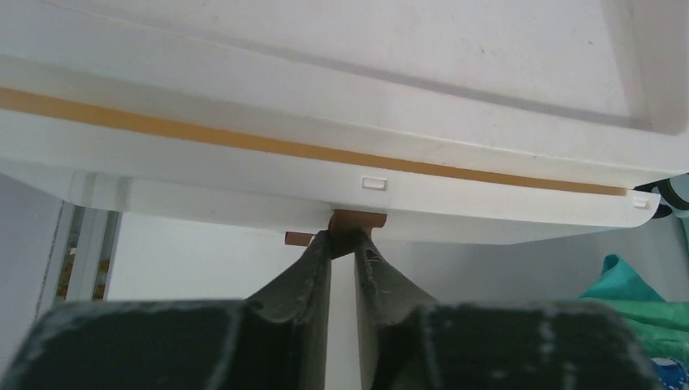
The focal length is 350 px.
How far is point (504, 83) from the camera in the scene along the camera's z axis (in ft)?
0.435

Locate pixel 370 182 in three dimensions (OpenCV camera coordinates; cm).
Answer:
(0.9, -0.5, 12.1)

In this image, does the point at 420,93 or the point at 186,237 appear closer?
the point at 420,93

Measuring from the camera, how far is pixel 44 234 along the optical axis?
0.304 metres

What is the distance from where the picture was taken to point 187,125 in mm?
104

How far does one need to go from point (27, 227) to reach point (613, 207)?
0.404 metres

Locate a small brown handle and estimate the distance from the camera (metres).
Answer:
(357, 220), 0.139 metres

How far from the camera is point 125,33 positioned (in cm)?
8.9

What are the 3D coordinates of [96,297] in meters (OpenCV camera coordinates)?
(-0.217, 0.088, 0.301)

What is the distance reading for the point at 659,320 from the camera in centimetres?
28.2

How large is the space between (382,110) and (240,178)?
49 mm

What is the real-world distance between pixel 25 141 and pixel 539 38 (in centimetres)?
18.1

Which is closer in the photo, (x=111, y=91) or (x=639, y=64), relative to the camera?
(x=111, y=91)

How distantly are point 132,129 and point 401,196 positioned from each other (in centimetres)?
8.7

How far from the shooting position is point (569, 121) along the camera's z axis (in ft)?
0.410

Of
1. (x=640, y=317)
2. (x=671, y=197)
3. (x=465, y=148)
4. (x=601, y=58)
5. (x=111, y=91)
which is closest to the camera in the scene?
(x=111, y=91)

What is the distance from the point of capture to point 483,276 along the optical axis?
0.377 m

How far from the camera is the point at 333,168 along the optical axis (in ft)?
0.384
